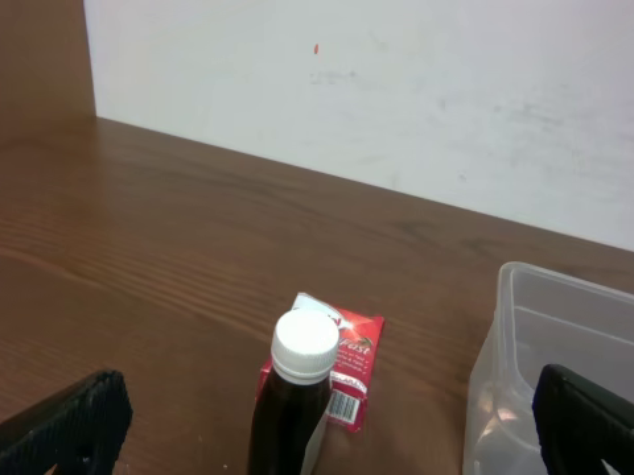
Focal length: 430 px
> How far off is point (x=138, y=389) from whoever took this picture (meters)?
around 0.284 m
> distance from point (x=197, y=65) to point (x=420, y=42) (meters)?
around 0.321 m
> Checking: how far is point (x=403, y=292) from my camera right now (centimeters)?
around 41.9 cm
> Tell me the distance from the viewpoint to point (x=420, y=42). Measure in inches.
around 20.8 in
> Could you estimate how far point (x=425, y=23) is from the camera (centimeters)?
around 51.8 cm
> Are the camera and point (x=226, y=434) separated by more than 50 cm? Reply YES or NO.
NO
